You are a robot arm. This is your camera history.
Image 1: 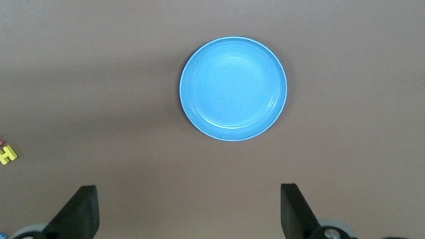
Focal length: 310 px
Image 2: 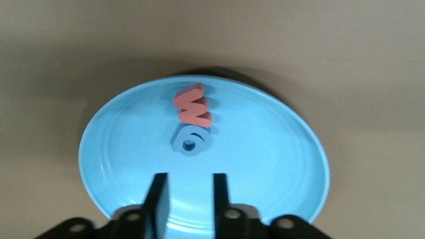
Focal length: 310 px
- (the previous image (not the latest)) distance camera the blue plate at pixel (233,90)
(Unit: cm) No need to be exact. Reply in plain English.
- The distance from the camera to the blue plate at pixel (233,90) is 59 centimeters.
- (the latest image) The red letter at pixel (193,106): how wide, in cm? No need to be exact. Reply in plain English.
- The breadth of the red letter at pixel (193,106) is about 2 centimeters.
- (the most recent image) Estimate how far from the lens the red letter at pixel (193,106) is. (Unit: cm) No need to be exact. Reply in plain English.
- The estimated depth of the red letter at pixel (193,106) from the camera is 23 centimeters.
